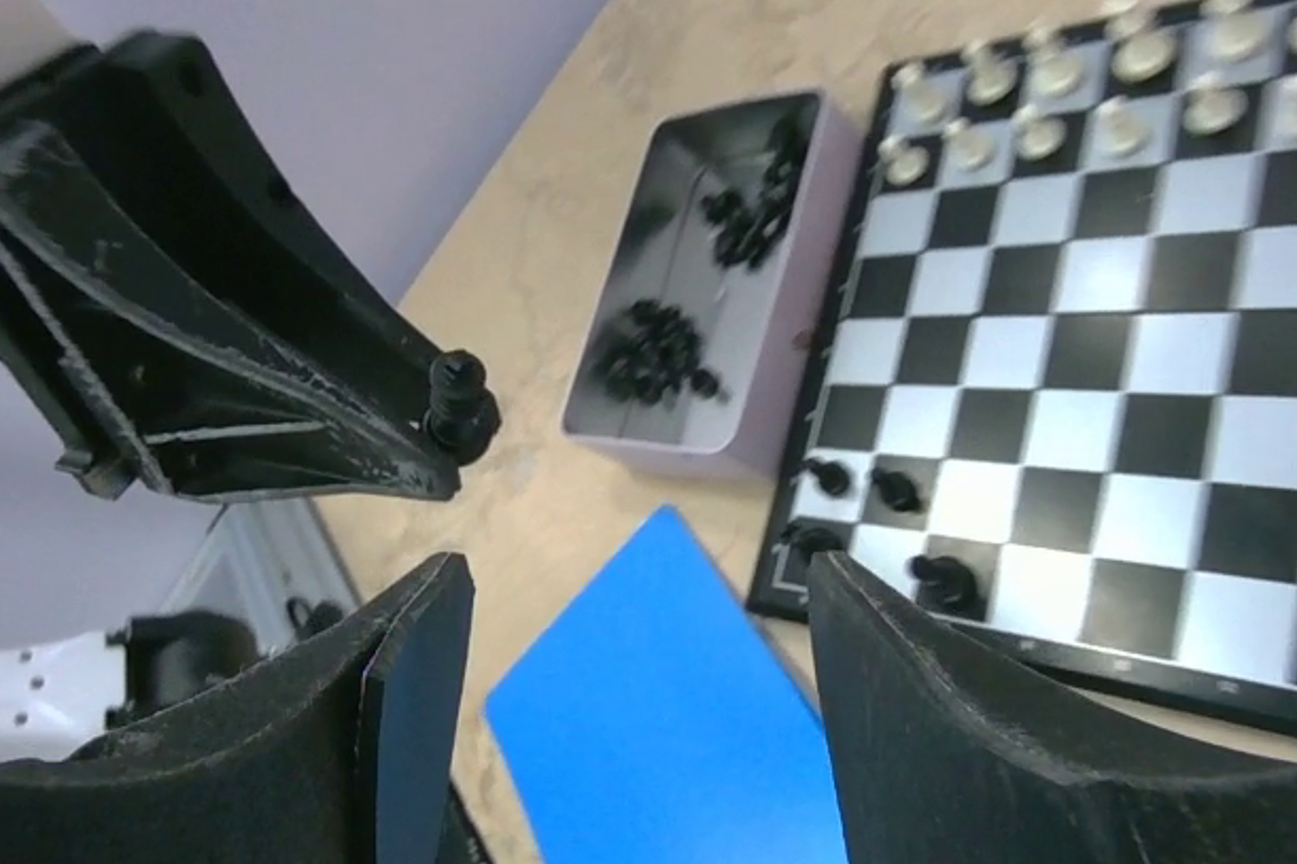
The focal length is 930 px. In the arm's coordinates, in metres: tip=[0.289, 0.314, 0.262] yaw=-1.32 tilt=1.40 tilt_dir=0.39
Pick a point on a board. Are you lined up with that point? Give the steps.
Board: pixel (1170, 351)
Where the gripper would land, going straight down: (1070, 751)
Offset right in the image ≈ 0.062 m
Offset up in the image ≈ 0.134 m
Image right, in the arm's axes = (cos(yaw), sin(yaw)) = (cos(-1.32), sin(-1.32)) = (0.248, -0.969)
Image up, in the arm's axes = (-sin(yaw), cos(yaw)) = (0.969, 0.248)
Move = offset right × image right + offset up × image up = 0.062 × (0.248, -0.969) + 0.134 × (0.969, 0.248) = (0.145, -0.027) m
New position = tip + move = (0.289, 0.314) + (0.145, -0.027) = (0.434, 0.287) m
Distance to move = √(0.145² + (-0.027)²) = 0.147 m
Lined up (within 0.02 m)? 0.147 ≥ 0.02, so no
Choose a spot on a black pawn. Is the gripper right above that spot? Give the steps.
Black pawn: pixel (896, 489)
Where the gripper would land, going straight down: (1070, 751)
Offset right in the image ≈ -0.046 m
Offset up in the image ≈ 0.108 m
Image right, in the arm's axes = (cos(yaw), sin(yaw)) = (cos(-1.32), sin(-1.32)) = (0.248, -0.969)
Image up, in the arm's axes = (-sin(yaw), cos(yaw)) = (0.969, 0.248)
Move = offset right × image right + offset up × image up = -0.046 × (0.248, -0.969) + 0.108 × (0.969, 0.248) = (0.093, 0.071) m
New position = tip + move = (0.289, 0.314) + (0.093, 0.071) = (0.382, 0.385) m
Distance to move = √(0.093² + 0.071²) = 0.117 m
Lined up (within 0.02 m)? 0.117 ≥ 0.02, so no
